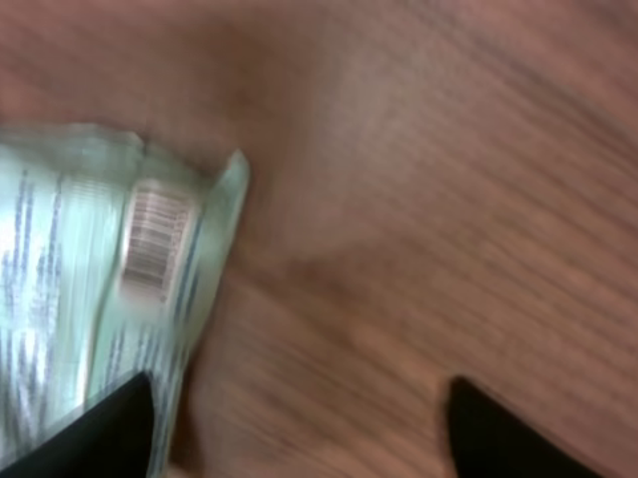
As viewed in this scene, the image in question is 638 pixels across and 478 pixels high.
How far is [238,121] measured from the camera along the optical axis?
0.392 ft

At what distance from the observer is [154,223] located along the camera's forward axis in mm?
115

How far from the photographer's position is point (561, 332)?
0.500ft

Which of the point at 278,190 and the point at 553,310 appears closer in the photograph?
the point at 278,190

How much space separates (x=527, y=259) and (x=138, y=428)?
12.4 centimetres

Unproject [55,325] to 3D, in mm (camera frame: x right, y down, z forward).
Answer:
(-73, 24, 117)

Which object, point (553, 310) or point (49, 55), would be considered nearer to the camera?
point (49, 55)

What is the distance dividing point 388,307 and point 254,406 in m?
0.056

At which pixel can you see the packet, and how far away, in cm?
(24, 306), 11.5 cm

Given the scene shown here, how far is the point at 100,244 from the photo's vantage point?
11.3 centimetres

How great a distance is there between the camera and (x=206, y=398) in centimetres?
14.1

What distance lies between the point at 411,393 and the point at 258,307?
0.063m

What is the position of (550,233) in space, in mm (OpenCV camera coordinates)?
(76, -2, 141)

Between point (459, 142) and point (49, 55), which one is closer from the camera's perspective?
point (49, 55)

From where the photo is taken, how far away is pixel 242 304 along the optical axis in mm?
134

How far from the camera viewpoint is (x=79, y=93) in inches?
4.42

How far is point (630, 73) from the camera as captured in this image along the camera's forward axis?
5.15 inches

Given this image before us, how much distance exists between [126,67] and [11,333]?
8.0 cm
